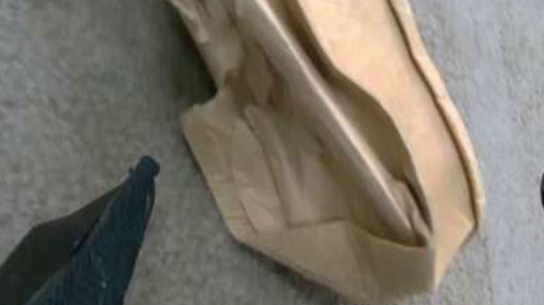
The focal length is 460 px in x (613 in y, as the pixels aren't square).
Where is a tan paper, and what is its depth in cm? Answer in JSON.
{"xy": [332, 149], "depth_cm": 12.6}
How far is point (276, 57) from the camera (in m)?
0.116
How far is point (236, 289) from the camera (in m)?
0.150
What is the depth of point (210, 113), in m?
0.142
